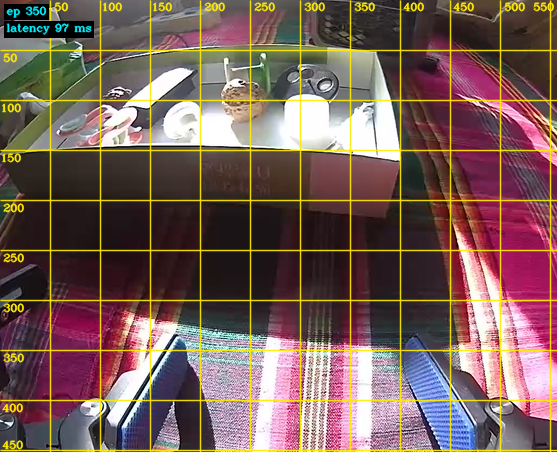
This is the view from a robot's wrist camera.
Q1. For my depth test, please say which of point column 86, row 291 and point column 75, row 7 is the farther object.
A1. point column 75, row 7

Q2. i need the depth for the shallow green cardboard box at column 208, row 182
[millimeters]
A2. 155 millimeters

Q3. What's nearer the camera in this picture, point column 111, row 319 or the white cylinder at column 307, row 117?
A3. point column 111, row 319

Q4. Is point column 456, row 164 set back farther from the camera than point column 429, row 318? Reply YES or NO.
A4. YES

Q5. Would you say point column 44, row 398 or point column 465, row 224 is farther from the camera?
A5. point column 465, row 224

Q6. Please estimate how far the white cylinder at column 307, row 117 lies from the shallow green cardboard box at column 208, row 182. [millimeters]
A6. 76 millimeters

